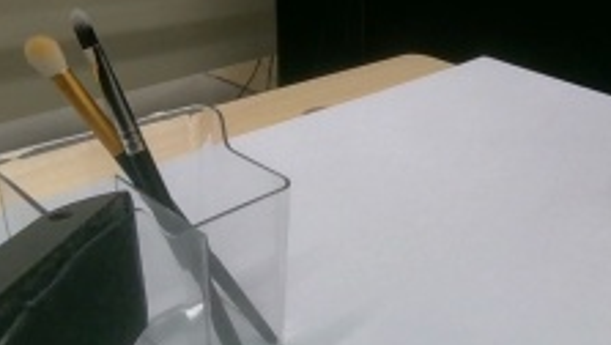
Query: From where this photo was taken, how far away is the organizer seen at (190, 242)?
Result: Looks like 20.4 centimeters.
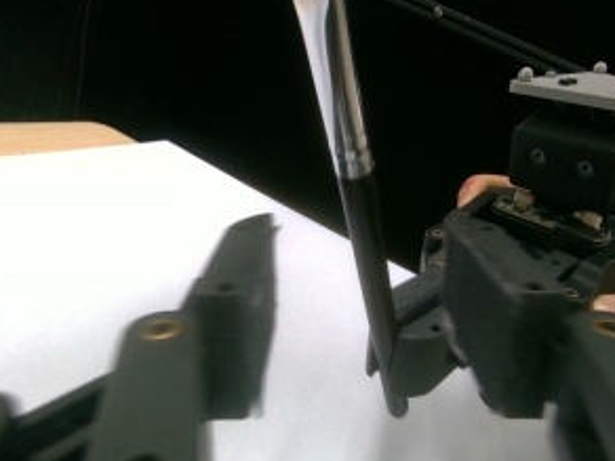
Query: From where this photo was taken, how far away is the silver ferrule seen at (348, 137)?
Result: Looks like 8.1 centimeters.
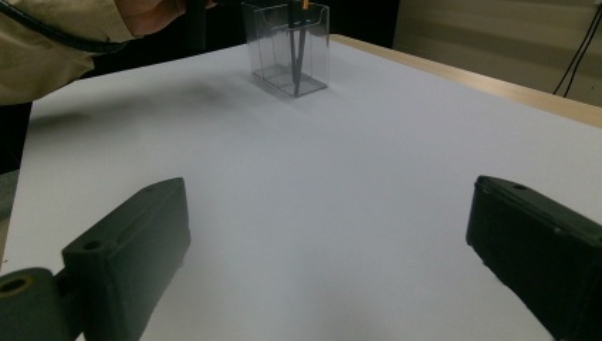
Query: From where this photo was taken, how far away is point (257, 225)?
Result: Looks like 22.9 centimeters.
